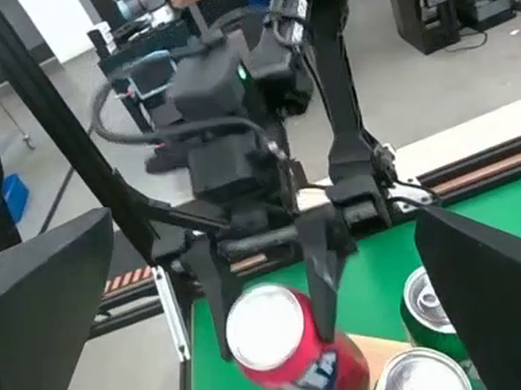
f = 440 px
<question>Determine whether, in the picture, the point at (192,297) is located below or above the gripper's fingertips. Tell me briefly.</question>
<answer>The point at (192,297) appears below the gripper's fingertips in the picture.</answer>
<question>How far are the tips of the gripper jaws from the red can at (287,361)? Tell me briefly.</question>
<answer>About 0.187 meters.</answer>
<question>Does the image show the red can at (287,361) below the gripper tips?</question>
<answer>Yes.</answer>
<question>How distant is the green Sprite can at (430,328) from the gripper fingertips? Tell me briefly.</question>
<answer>I estimate 0.238 meters.</answer>
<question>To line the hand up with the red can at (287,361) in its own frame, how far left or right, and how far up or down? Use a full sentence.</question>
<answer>It's 0.029 meters right and 0.154 meters down in the gripper's frame.</answer>
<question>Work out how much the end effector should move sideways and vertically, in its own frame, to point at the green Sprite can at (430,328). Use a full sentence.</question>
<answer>It's 0.127 meters right and 0.155 meters down in the gripper's frame.</answer>
